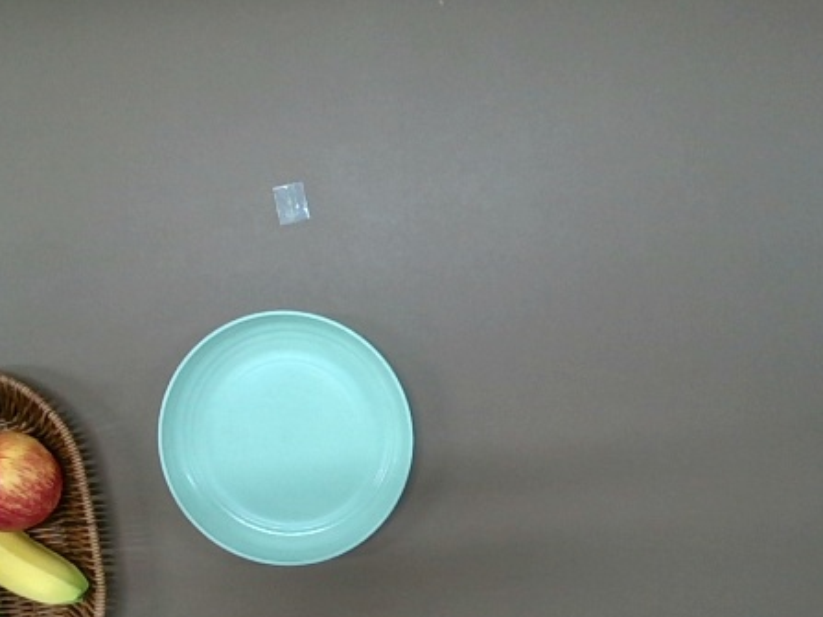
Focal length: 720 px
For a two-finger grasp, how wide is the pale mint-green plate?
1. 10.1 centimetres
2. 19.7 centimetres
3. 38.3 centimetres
2.
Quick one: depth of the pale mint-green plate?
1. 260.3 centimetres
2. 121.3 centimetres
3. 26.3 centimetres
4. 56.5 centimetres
4.
